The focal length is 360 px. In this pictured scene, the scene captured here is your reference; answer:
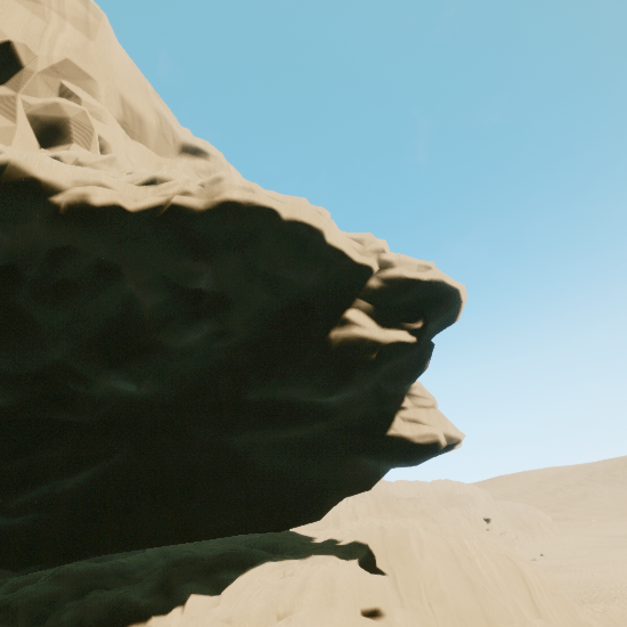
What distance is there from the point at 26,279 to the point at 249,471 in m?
7.46

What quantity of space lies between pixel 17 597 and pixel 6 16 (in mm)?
24730

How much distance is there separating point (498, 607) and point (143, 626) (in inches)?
450

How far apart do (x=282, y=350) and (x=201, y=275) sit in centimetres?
273

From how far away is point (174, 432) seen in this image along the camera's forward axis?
969cm

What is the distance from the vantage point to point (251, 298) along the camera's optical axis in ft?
29.4

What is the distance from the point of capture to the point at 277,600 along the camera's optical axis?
21.5 ft

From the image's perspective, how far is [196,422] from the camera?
385 inches

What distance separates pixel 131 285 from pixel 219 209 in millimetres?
2631

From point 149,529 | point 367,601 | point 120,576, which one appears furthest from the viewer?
point 120,576

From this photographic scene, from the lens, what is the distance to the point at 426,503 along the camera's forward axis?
31.2m

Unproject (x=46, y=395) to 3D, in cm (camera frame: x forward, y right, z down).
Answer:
(831, -617, 189)

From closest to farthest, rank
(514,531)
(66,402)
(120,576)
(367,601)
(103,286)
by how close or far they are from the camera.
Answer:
(367,601) < (103,286) < (66,402) < (120,576) < (514,531)

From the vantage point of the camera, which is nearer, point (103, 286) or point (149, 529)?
point (103, 286)

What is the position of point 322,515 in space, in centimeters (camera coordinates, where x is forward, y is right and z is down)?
(1229, 29, 689)

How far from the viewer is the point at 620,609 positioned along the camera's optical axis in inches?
658

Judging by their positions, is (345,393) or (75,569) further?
(75,569)

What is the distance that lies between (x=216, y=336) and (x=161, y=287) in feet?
5.94

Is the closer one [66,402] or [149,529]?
[66,402]

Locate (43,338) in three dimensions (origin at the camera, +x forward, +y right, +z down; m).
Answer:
(7.93, -5.93, 0.54)

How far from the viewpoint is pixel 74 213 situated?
681cm

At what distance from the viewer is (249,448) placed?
10.5m

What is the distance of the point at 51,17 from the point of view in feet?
63.3
